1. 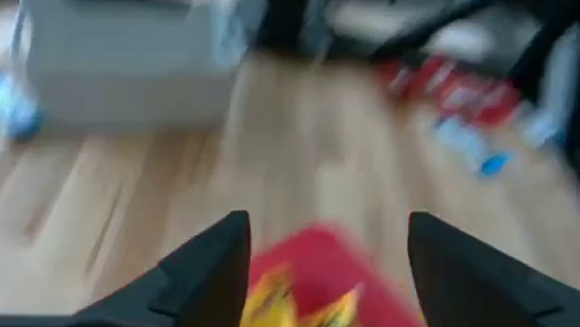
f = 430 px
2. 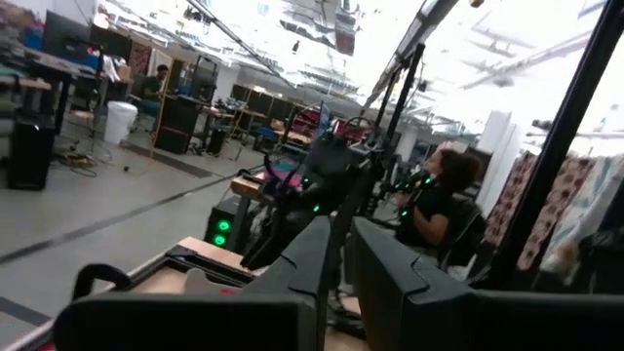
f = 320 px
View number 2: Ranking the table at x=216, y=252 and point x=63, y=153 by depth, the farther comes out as point x=63, y=153.
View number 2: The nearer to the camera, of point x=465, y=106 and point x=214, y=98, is point x=465, y=106.
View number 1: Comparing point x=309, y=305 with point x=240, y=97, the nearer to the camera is point x=309, y=305.
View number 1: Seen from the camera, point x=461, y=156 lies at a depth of 50.1 centimetres.
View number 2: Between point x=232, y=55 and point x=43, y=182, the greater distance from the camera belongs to point x=232, y=55.
